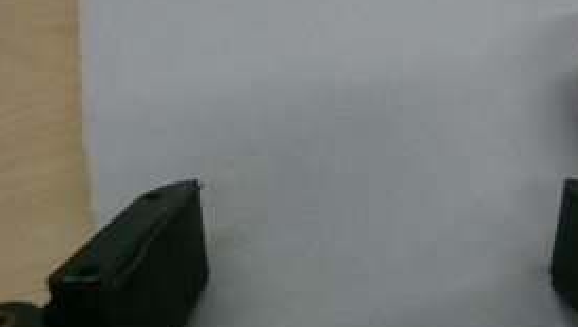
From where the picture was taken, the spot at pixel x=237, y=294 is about 10.3 centimetres away.
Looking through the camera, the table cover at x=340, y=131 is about 12.2 centimetres away.
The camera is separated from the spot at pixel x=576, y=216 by 7.5 centimetres.
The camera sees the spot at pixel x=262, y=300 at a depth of 10.2 centimetres.
